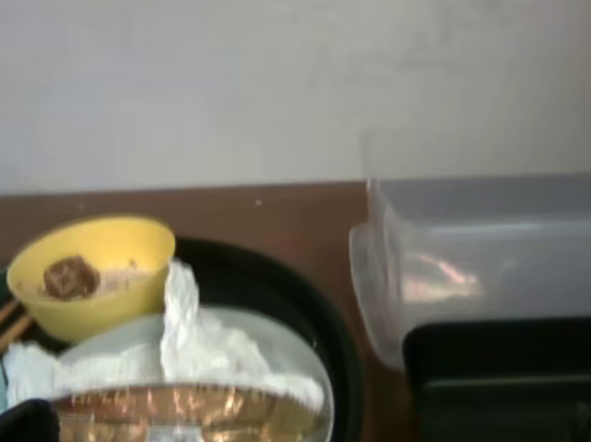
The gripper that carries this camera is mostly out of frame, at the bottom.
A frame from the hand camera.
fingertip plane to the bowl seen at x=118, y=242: 333 mm.
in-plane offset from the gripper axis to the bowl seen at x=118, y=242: Left: 163 mm and down: 121 mm.
